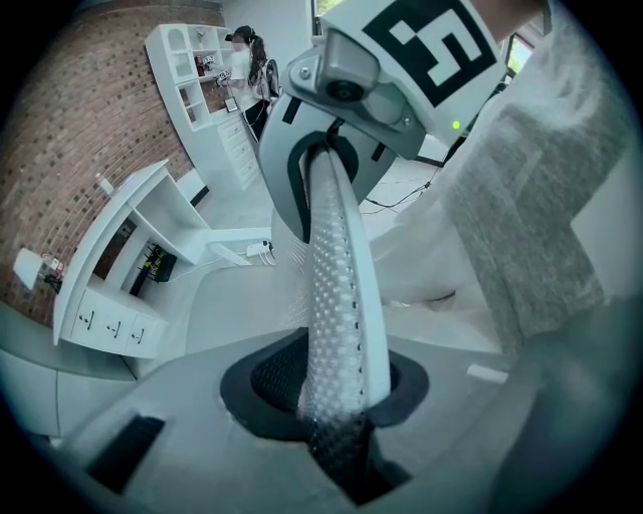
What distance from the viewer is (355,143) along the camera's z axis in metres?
0.097

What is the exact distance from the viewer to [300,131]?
8.6cm

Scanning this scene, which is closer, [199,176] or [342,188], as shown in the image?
[342,188]

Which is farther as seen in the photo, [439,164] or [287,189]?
[439,164]

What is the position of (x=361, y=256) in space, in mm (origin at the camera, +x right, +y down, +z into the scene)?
(19, 2, 72)

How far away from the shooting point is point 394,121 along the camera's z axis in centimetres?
8.2

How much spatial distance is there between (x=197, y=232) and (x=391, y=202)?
179.7 cm

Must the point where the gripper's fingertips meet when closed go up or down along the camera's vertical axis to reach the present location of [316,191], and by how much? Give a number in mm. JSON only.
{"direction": "up", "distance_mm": 99}

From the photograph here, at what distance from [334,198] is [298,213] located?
40 mm

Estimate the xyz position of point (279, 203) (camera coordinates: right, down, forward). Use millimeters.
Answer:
(-33, -40, 117)

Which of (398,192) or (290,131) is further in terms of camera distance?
(398,192)

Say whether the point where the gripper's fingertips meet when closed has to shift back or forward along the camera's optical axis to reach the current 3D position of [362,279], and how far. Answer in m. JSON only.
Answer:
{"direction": "back", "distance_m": 0.042}

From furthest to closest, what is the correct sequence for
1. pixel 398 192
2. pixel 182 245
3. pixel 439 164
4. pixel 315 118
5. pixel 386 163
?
pixel 439 164 → pixel 398 192 → pixel 182 245 → pixel 386 163 → pixel 315 118

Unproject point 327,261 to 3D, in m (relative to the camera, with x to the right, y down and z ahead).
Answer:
(0.003, 0.005, 0.082)

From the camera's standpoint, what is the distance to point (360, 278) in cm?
6.8

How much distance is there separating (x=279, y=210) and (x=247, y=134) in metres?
1.830

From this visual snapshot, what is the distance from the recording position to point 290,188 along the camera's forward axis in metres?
0.111

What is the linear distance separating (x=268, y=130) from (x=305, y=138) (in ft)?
0.085

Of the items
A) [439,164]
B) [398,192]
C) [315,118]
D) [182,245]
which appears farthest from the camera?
[439,164]

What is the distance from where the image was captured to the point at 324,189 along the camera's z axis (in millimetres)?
102

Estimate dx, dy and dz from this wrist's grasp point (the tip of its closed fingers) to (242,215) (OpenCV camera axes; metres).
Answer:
(-0.744, -0.408, 1.199)

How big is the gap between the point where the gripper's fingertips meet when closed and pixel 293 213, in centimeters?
9.3

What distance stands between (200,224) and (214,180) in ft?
2.384

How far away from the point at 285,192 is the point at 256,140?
1857 mm

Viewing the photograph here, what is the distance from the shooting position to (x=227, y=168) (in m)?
1.272

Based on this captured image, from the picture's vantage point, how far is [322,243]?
3.54 inches

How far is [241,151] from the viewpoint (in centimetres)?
128.3
